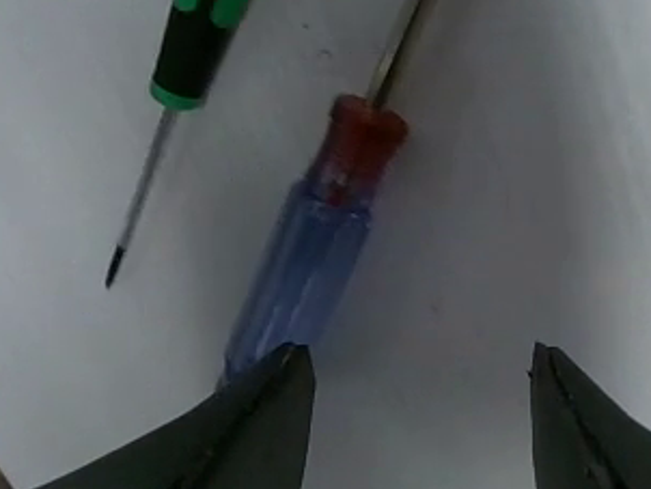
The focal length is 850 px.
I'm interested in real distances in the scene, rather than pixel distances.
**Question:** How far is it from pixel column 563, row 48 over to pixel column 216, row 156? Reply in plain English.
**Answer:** approx 7.3 cm

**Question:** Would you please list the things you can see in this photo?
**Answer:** I can see a screwdriver with a green and black handle, a screwdriver with a clear blue and red handle, and the two dark gripper fingers, all against a pale surface.

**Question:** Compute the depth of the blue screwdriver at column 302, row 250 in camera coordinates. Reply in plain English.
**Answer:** Estimated at 16.8 cm.

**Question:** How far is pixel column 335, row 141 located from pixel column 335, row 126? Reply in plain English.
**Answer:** Around 0.3 cm.

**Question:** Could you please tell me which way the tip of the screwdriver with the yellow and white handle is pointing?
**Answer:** There is no screwdriver with a yellow and white handle here, but the one with the green and black handle has its tip pointing toward the lower left.

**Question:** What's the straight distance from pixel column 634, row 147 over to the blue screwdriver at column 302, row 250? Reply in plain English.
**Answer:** 6.6 cm or so.

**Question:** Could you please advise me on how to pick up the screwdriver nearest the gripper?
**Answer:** Please close the fingers across the sides of its handle, lining the gripper up with the handle's slant so that the grip is steady.

